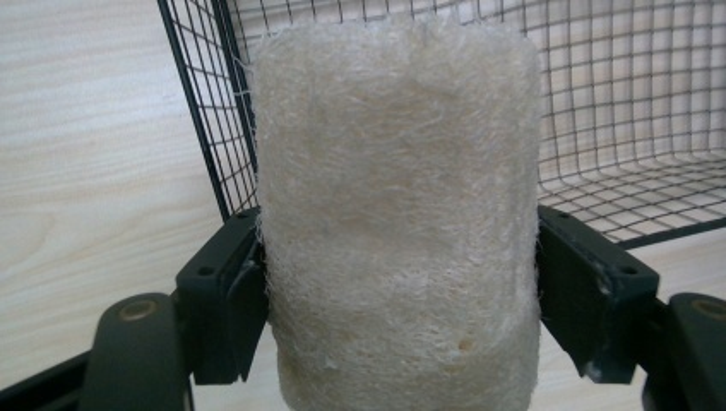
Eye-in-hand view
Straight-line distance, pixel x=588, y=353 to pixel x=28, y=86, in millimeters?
about 254 mm
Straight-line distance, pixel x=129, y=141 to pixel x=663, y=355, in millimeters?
about 228 mm
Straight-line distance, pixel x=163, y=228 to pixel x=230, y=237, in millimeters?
about 153 mm
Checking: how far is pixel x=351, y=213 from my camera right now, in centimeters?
about 6.8 cm
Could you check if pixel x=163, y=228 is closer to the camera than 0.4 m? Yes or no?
yes
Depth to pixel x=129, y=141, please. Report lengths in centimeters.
about 19.6 cm
